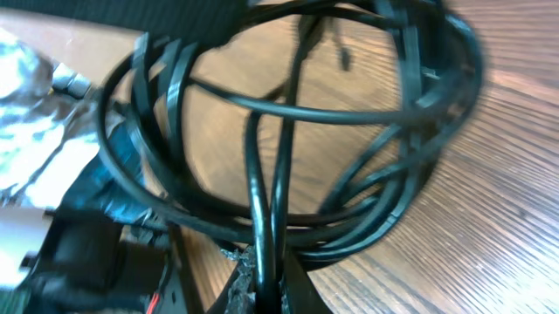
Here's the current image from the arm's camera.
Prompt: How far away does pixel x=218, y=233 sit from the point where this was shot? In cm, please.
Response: ~9.4 cm

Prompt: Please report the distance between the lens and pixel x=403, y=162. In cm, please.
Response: ~9.5 cm

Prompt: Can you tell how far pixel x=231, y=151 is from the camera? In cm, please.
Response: ~43.3 cm

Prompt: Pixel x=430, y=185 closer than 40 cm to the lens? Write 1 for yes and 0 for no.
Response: 1

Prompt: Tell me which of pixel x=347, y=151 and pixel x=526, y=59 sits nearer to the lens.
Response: pixel x=526, y=59

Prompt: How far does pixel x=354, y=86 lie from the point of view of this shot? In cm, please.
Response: ~32.1 cm

